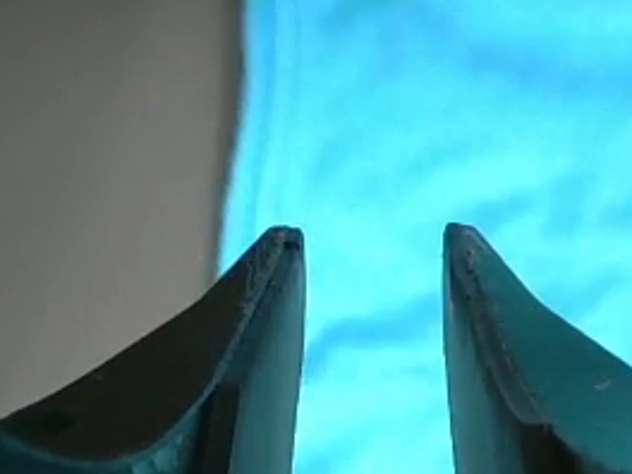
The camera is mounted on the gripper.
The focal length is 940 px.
- If I'm looking through this camera, how far away is the surface at (x=420, y=427)?
- 0.269 m
- Along the viewing direction, how far away is the surface at (x=300, y=422)?
- 0.258 m
- Between the surface at (x=386, y=77) and the surface at (x=566, y=381), which is further from where the shot was taken?
- the surface at (x=386, y=77)
- Give me the range from the camera to the surface at (x=580, y=49).
- 0.213 m
- Which is closer to where the photo was taken from, the surface at (x=168, y=341) or the surface at (x=221, y=37)?
- the surface at (x=168, y=341)
- Determine the distance from the surface at (x=566, y=381) to the surface at (x=420, y=427).
- 0.187 m
- how far the surface at (x=221, y=37) from the surface at (x=168, y=341)
- 0.108 m
